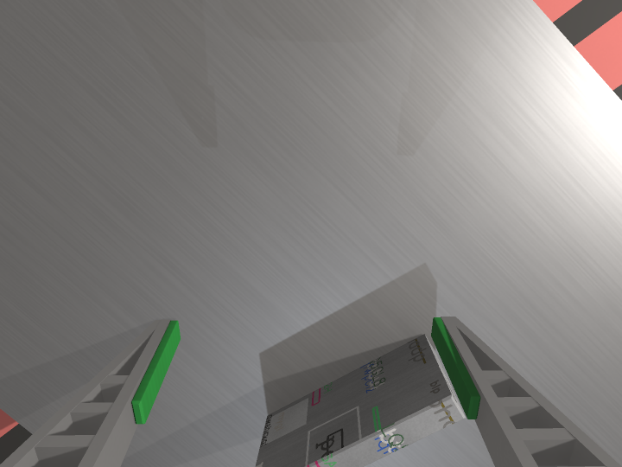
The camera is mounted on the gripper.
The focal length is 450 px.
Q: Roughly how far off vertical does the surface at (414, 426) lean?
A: around 90 deg
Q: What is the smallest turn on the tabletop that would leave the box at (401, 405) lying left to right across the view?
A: around 31 deg
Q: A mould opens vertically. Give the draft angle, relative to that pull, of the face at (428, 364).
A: around 0 deg
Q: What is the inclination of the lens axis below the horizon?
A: around 77 deg
